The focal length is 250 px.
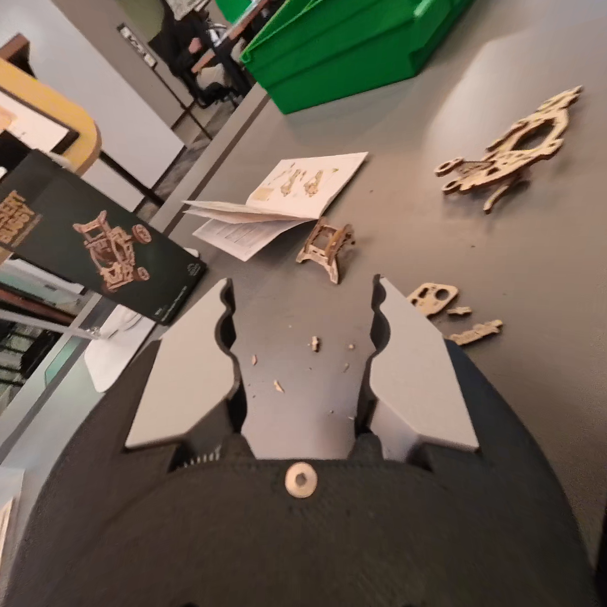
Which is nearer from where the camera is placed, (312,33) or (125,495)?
(125,495)

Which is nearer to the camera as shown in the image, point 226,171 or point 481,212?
point 481,212

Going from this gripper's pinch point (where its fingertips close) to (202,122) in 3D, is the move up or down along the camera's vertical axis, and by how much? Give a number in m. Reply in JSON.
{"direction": "up", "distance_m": 3.265}

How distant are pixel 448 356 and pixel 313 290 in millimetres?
143

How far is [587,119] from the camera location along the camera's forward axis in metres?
0.159

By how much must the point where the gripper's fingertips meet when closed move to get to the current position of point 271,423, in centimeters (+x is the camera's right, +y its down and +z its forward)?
(-2.2, 9.9, 2.4)

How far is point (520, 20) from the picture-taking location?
0.792ft

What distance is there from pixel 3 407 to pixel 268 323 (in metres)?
4.261

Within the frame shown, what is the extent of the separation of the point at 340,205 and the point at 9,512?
501 mm

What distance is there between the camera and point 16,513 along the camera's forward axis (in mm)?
296

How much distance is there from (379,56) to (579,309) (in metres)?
0.337

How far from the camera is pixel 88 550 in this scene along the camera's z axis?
0.135 feet

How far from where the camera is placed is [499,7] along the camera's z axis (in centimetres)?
26.8

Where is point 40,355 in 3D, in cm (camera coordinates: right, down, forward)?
(-156.0, 30.7, 151.1)

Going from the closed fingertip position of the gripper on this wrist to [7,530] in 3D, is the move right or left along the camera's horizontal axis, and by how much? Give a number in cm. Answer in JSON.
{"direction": "left", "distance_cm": 32.2}

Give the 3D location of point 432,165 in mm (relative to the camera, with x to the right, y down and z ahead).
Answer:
(107, -115, 212)

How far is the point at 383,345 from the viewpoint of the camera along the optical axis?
9.4 cm

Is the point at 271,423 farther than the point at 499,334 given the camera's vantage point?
Yes

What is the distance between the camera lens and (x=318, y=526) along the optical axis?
0.043 meters

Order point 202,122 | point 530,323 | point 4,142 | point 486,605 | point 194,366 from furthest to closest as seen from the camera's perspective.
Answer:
point 202,122
point 4,142
point 530,323
point 194,366
point 486,605

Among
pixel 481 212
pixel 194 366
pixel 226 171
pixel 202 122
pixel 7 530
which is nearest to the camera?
pixel 194 366

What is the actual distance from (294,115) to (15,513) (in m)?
0.670

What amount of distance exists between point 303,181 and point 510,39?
226 millimetres

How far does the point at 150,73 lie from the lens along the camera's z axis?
395.9 centimetres

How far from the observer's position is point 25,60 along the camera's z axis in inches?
45.11

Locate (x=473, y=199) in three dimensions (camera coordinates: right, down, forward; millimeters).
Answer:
(117, -71, 175)

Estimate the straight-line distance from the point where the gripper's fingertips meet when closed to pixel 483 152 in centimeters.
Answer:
17.1
